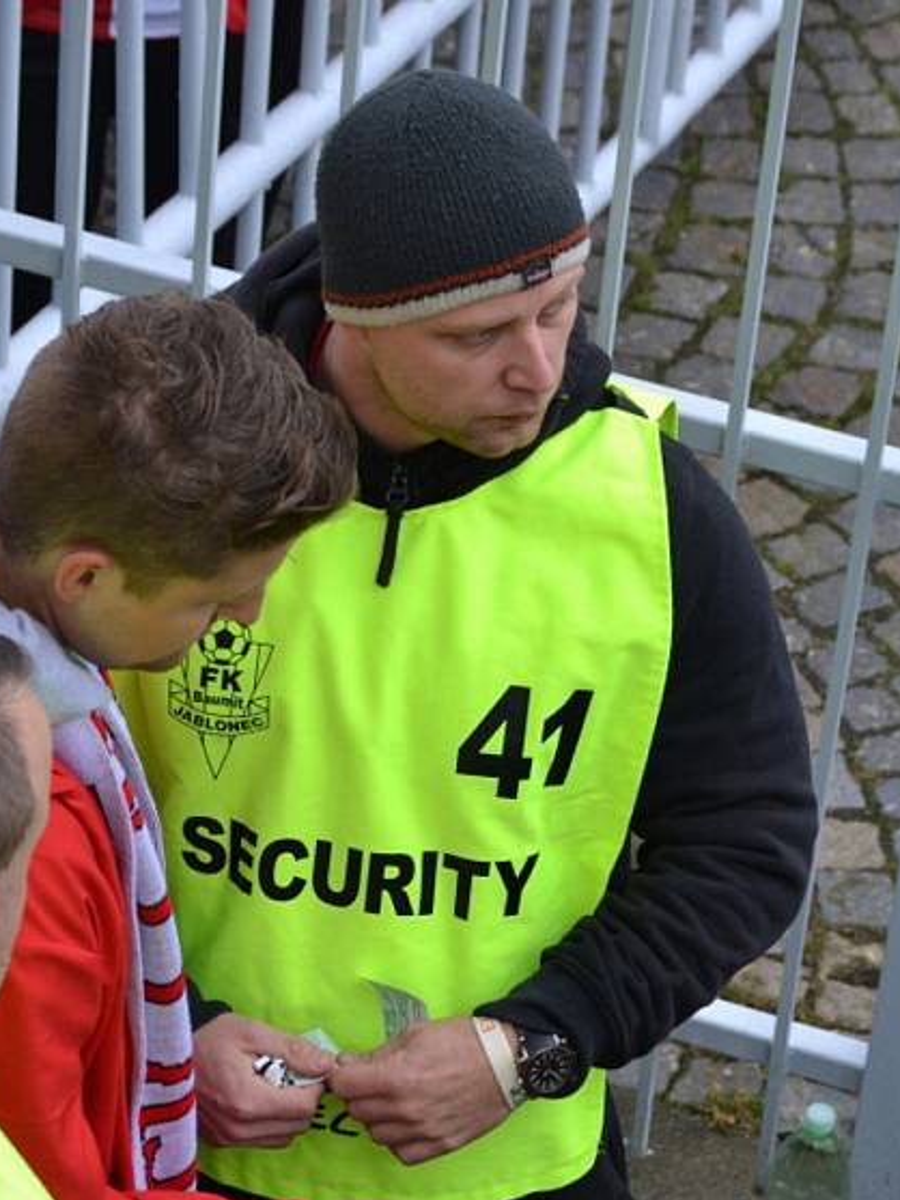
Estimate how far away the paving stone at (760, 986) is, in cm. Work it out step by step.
Endpoints: (726, 987), (806, 987)
True size ≈ 13.5 cm
Size in the image = 806 - 726 = 80 px
Focal length ≈ 2920 px
Distance = focal length * true size / size in the image = 2920 * 13.5 / 80 = 492.8 cm
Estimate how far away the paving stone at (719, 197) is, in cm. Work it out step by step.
Endpoints: (691, 197), (753, 199)
True size ≈ 14.7 cm
Size in the image = sqrt((753 - 691)^2 + (199 - 197)^2) = 62 px
Distance = focal length * true size / size in the image = 2920 * 14.7 / 62 = 692.3 cm
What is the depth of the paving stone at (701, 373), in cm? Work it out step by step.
Endpoints: (663, 374), (731, 385)
True size ≈ 15.0 cm
Size in the image = sqrt((731 - 663)^2 + (385 - 374)^2) = 69 px
Distance = focal length * true size / size in the image = 2920 * 15.0 / 69 = 634.8 cm
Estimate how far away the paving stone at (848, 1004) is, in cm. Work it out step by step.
Endpoints: (814, 1003), (873, 1017)
True size ≈ 10.2 cm
Size in the image = sqrt((873 - 814)^2 + (1017 - 1003)^2) = 61 px
Distance = focal length * true size / size in the image = 2920 * 10.2 / 61 = 488.3 cm
